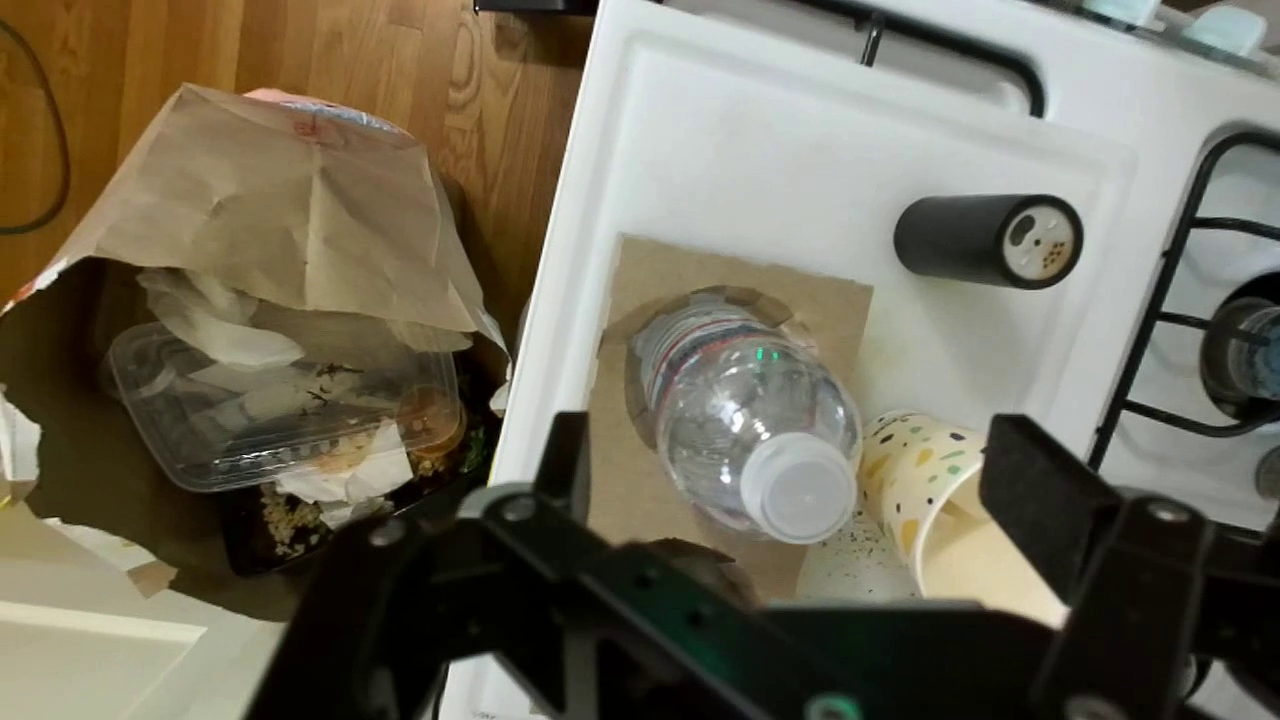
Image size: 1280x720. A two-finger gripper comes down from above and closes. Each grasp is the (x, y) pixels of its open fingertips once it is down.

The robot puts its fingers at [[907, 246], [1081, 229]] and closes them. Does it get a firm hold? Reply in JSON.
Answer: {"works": true}

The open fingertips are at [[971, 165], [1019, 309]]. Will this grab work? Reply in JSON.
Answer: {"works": true}

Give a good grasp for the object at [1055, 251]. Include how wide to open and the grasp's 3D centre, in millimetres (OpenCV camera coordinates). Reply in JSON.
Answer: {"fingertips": [[984, 306], [1005, 169]], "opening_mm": 59, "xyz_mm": [153, -54, 321]}

